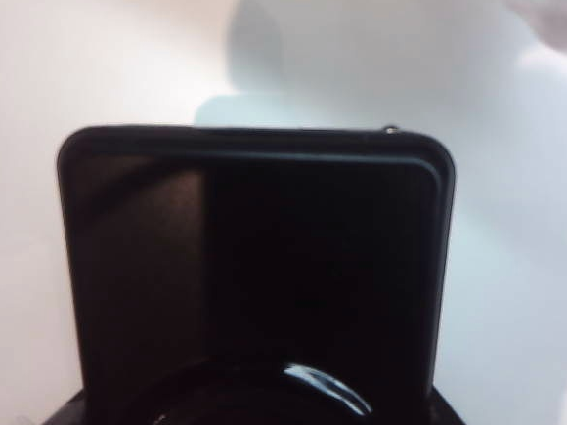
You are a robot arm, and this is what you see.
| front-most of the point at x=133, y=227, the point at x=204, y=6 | The point at x=133, y=227 |
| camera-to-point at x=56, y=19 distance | 0.140 m |
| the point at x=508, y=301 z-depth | 0.135 m |
